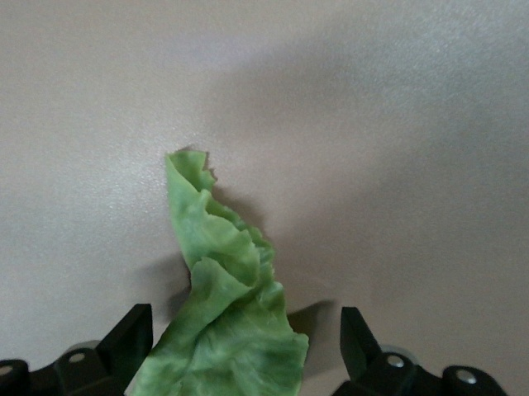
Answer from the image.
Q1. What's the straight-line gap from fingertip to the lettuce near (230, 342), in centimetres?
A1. 2cm

